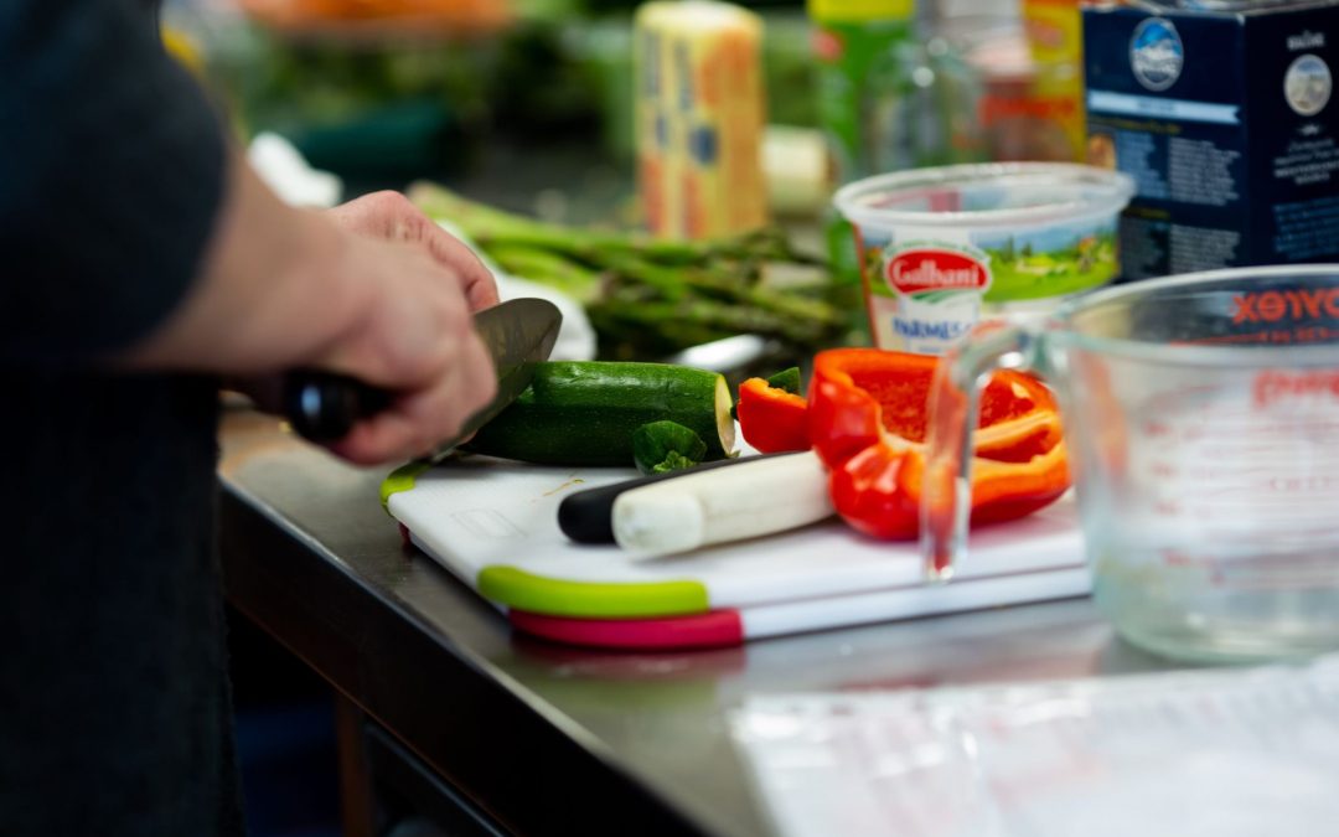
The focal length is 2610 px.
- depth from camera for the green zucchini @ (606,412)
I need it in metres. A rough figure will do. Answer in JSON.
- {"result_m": 1.05}
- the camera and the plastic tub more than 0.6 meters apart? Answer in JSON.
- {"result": true}
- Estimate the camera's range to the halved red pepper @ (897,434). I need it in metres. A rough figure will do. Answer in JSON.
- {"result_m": 0.99}
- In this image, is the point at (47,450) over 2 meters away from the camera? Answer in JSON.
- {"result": false}
